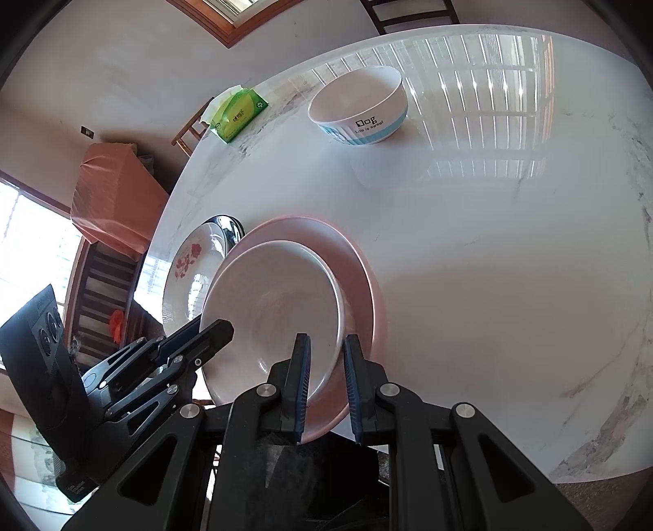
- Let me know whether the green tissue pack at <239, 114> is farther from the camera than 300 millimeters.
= yes
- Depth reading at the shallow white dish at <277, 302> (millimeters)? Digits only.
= 172
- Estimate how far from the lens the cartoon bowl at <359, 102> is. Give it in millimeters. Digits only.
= 262
